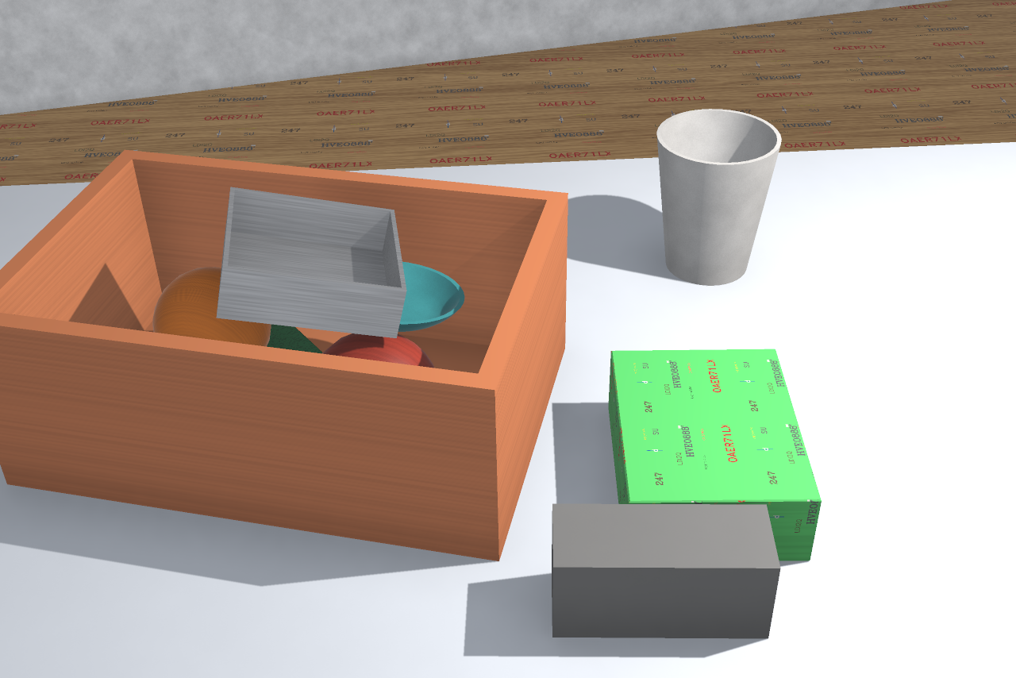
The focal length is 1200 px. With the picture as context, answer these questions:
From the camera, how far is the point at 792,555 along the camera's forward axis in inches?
25.60

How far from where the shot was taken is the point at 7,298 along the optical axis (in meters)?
0.671

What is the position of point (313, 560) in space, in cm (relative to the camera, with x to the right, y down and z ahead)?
(-10.7, 12.2, 65.9)

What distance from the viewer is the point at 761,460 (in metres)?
0.652

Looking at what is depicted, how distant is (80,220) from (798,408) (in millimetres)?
462

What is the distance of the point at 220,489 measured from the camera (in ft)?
2.206

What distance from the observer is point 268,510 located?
67.4 centimetres

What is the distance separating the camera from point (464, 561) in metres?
0.657

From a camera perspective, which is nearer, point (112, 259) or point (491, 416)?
point (491, 416)

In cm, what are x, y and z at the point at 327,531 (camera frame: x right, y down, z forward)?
(-10.1, 10.8, 67.3)

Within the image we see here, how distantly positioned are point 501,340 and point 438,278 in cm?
14.7

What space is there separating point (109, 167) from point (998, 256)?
2.106 feet

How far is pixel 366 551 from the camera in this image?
26.13 inches

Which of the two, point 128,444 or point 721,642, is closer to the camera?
point 721,642

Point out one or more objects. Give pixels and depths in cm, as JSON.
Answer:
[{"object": "block", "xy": [663, 571], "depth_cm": 58.3}, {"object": "tray", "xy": [313, 252], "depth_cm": 73.3}]

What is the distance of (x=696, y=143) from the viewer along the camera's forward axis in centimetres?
87.8

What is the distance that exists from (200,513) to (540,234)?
25.4 cm
